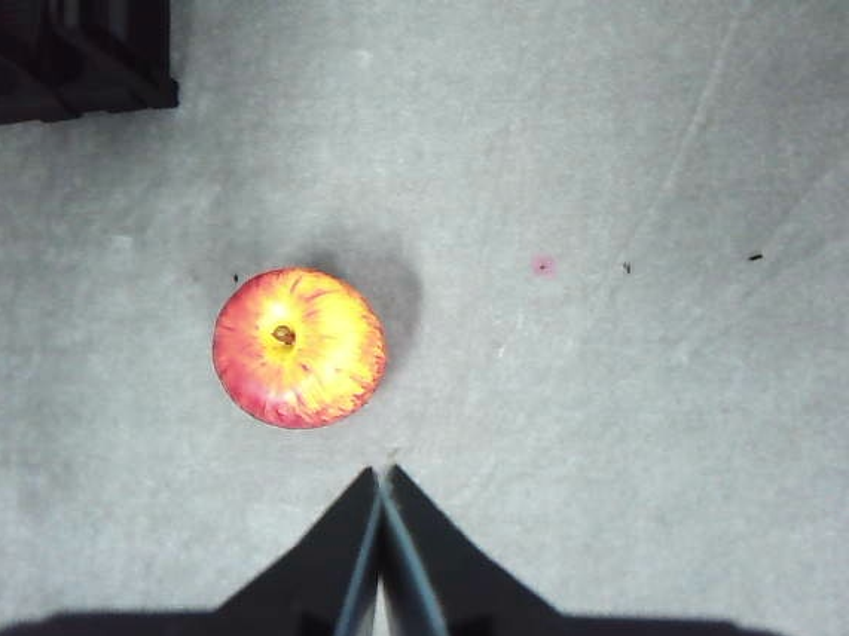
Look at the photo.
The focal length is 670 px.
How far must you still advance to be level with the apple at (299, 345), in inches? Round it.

6 inches

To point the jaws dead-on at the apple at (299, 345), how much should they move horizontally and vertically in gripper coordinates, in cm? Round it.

left 4 centimeters, then down 3 centimeters

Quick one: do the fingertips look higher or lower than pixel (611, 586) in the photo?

higher

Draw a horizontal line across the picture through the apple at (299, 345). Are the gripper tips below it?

yes

